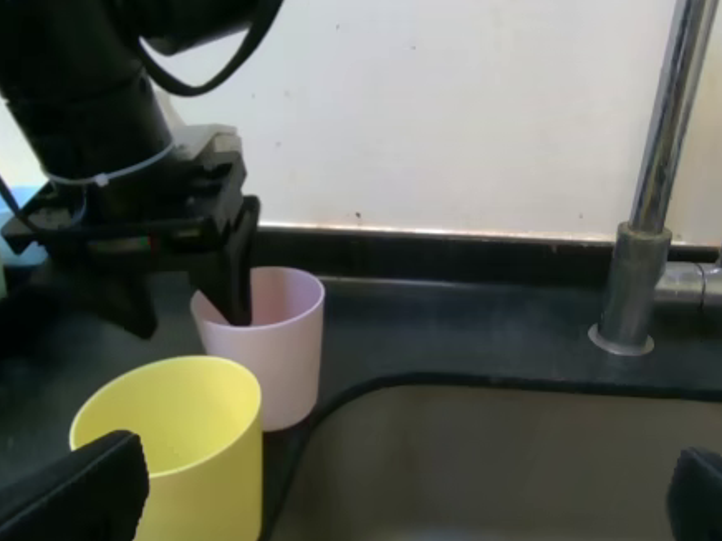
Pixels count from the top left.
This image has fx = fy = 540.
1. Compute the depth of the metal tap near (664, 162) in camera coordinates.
33.6 centimetres
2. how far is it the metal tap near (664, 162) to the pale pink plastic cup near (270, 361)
27.6 centimetres
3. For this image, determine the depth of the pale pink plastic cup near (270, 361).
30.3 centimetres
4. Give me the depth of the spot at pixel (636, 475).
29.0 centimetres
